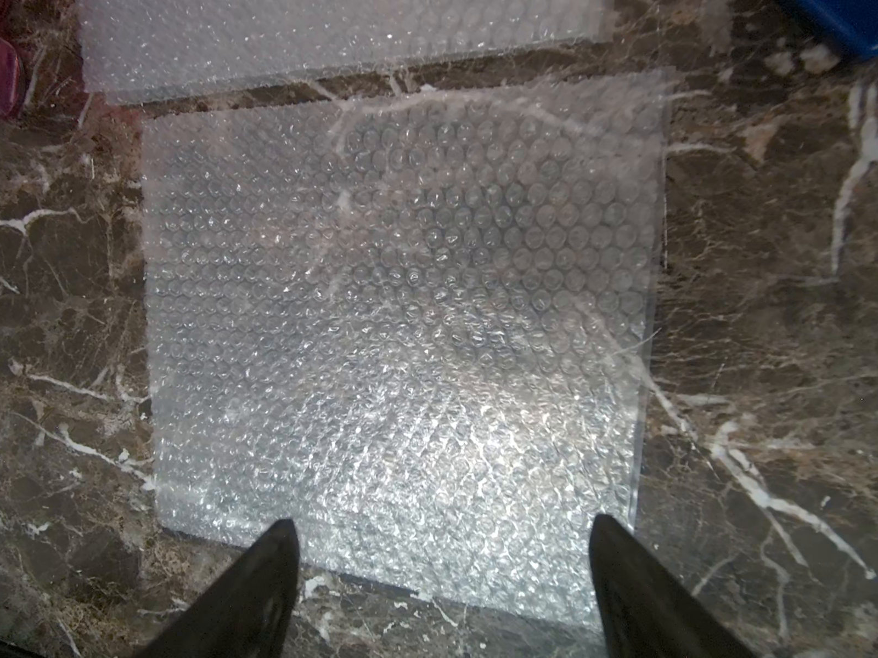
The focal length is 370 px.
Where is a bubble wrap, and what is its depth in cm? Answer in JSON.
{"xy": [403, 264], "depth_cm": 20.4}
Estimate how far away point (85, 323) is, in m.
0.266
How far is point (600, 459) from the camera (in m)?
0.187
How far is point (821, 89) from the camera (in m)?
0.153
